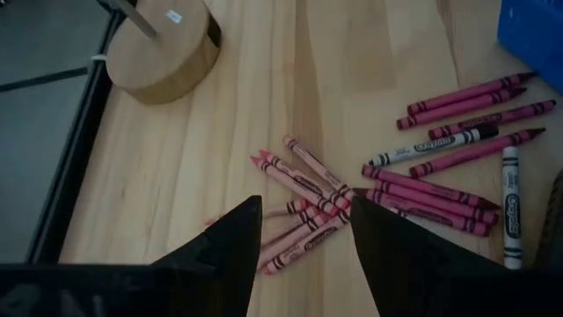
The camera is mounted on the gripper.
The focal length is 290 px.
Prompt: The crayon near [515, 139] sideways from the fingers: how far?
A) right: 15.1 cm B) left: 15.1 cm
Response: A

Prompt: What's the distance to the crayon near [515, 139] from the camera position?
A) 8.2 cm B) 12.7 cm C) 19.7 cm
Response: C

